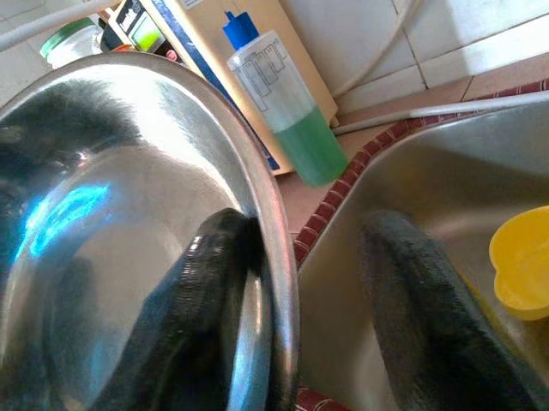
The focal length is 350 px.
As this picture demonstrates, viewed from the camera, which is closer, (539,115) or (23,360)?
(23,360)

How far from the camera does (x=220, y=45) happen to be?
14.24 inches

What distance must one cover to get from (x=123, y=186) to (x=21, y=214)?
5.5 centimetres

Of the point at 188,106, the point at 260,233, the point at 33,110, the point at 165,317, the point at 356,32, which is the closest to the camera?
the point at 165,317

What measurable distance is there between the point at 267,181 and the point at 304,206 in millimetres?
291

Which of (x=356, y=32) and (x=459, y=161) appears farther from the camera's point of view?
(x=356, y=32)

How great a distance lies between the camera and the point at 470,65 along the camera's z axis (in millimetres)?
385

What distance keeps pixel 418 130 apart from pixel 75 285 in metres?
0.354

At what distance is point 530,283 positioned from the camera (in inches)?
11.29

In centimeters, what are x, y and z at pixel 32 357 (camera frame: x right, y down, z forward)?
(-10.5, 6.9, 15.1)

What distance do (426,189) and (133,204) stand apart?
341mm

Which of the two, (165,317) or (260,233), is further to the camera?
(260,233)

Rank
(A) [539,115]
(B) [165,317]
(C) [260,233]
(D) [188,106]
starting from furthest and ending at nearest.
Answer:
1. (A) [539,115]
2. (D) [188,106]
3. (C) [260,233]
4. (B) [165,317]

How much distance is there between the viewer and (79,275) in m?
0.155

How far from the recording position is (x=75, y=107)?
0.459ft

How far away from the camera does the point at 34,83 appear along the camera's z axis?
0.458 ft

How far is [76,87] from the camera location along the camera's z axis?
13.4 cm

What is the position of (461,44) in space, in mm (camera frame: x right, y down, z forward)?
(206, -171, 378)

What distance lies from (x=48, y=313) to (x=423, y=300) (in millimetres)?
163

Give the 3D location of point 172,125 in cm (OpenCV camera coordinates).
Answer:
(-3.8, -2.8, 13.0)

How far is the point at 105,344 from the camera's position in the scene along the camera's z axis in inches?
5.56

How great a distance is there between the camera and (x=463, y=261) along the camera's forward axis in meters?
0.380
